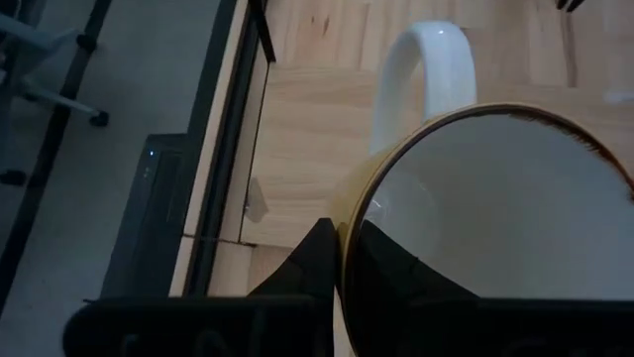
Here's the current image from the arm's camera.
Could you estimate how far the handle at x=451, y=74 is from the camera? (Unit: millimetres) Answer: 104 mm.
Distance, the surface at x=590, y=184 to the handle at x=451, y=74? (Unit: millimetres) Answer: ~57 mm
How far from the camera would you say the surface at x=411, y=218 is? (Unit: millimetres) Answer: Roughly 141 mm.
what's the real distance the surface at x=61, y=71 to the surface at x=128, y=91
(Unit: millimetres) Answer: That's roughly 325 mm.
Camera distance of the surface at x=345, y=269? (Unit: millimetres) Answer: The camera is 87 mm from the surface at x=345, y=269.
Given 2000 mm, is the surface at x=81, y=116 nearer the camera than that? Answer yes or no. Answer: yes
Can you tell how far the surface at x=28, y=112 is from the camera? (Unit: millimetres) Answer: 1357 mm or so.
